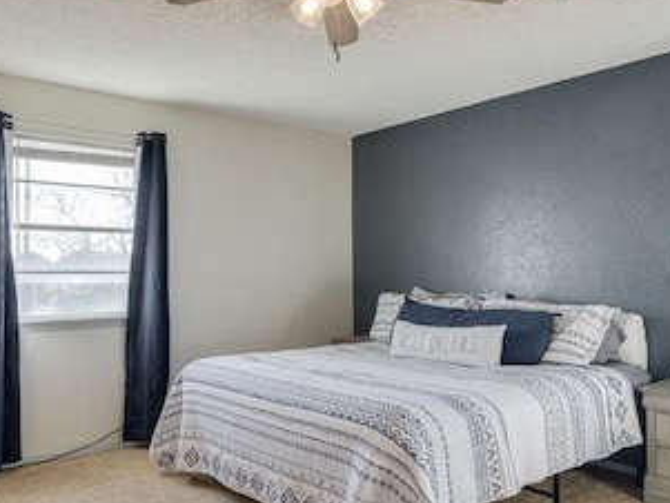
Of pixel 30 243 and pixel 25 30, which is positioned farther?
pixel 30 243

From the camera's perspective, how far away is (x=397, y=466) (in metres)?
2.10

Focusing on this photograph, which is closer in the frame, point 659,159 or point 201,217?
point 659,159

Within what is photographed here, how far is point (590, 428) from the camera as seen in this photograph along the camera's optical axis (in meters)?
2.80

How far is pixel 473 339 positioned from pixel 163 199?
2262 mm

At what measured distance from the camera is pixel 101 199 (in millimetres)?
4167

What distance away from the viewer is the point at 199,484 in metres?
3.32

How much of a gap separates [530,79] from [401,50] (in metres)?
1.01

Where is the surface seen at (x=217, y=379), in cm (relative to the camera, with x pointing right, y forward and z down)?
(-61, 311, 67)

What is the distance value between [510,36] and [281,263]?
249 centimetres

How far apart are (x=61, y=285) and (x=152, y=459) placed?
1.34 metres

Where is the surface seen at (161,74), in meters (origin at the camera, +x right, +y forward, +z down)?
(-1.03, 3.74, -1.03)

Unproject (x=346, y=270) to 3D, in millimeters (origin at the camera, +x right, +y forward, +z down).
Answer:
(102, 5393, 189)

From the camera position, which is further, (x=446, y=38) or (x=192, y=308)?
(x=192, y=308)

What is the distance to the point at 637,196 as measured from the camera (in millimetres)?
3527

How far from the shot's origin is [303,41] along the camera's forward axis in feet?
10.7

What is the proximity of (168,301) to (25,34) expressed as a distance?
180cm

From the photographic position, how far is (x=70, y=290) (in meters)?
4.00

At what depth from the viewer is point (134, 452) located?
394 cm

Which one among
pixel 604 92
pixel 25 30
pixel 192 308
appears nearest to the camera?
pixel 25 30

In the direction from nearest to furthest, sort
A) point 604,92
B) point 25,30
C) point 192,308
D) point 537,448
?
point 537,448 → point 25,30 → point 604,92 → point 192,308

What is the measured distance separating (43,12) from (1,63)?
2.85 ft

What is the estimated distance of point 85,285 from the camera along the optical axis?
4.07m
